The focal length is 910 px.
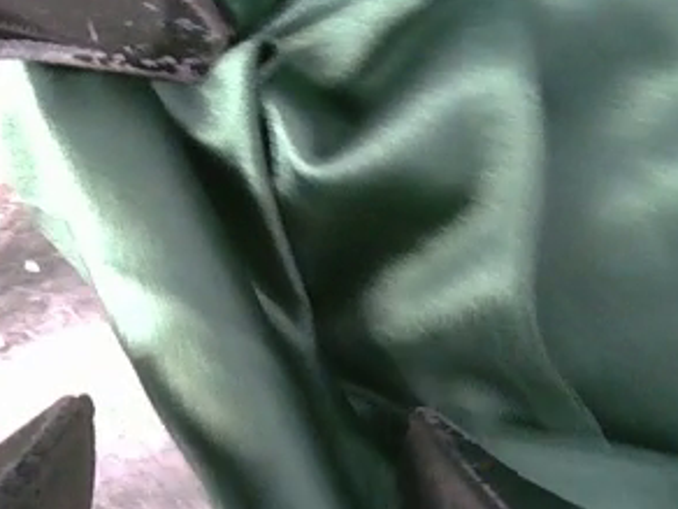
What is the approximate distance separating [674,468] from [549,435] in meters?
0.020

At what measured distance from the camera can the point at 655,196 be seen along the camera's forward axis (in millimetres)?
140

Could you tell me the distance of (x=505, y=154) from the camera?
145 millimetres

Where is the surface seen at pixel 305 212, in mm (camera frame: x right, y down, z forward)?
(-6, -7, 159)

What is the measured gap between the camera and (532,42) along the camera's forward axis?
14.2 cm

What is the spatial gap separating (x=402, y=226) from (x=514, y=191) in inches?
0.78

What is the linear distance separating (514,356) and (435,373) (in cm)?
1.5

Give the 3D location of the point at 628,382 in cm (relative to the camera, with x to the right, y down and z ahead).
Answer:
(4.5, 2.0, 14.8)

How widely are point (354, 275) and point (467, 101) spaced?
37mm

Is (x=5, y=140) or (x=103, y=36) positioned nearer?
(x=103, y=36)

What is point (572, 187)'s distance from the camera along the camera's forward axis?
0.475 feet

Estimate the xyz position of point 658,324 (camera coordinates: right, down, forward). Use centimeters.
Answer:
(4.8, 1.1, 14.4)

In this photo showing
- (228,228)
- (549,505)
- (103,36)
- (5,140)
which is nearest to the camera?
(549,505)

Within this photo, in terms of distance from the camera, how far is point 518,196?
5.75 inches

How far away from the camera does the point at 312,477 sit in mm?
140

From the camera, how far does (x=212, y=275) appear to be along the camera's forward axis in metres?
0.147

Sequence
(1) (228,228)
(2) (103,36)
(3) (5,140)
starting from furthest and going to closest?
(3) (5,140) → (1) (228,228) → (2) (103,36)

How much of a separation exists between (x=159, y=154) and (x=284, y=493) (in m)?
0.059

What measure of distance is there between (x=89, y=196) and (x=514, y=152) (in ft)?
0.222

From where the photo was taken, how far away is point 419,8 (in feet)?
0.477

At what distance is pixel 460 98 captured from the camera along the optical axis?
0.474ft

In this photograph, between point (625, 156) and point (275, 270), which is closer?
point (625, 156)

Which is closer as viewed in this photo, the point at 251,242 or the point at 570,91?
the point at 570,91
